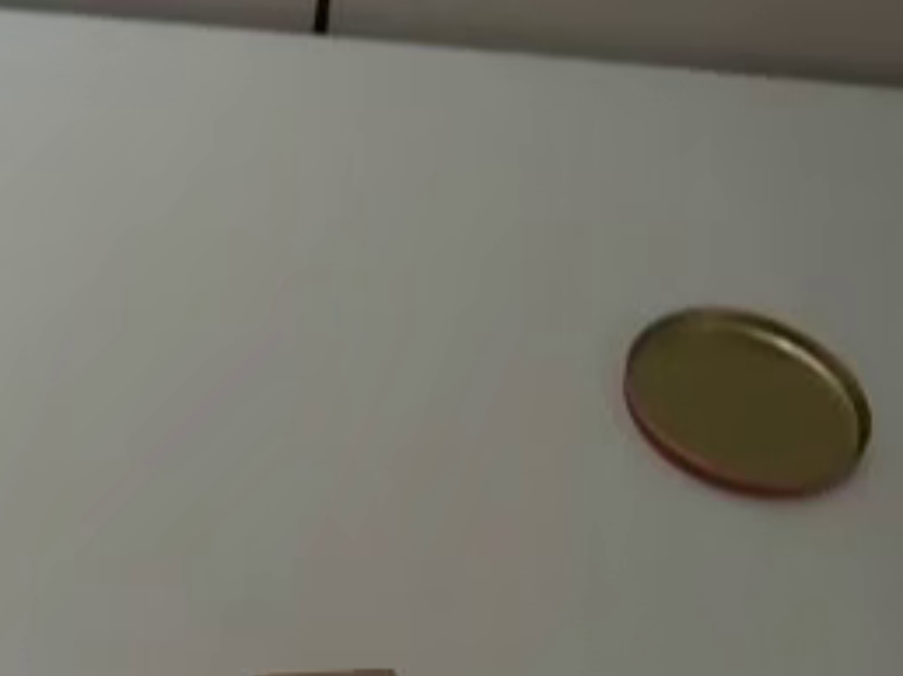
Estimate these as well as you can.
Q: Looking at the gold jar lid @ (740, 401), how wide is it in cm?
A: 6.5 centimetres
